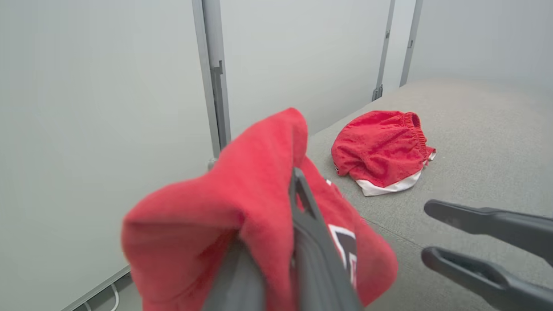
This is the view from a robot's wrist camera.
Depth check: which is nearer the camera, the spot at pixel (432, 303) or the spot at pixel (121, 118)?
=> The spot at pixel (432, 303)
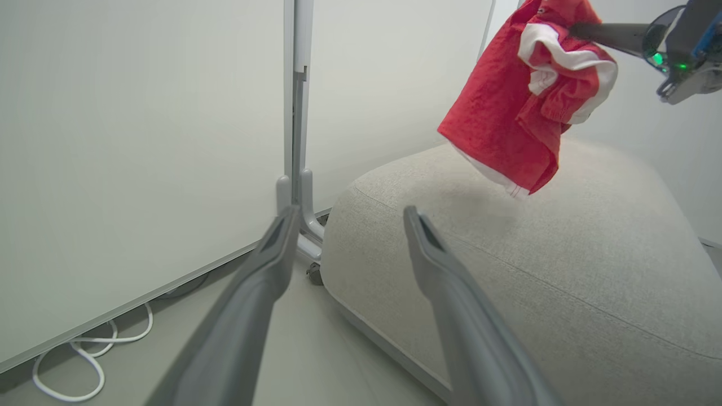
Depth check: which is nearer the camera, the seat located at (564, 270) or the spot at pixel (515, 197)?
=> The seat located at (564, 270)
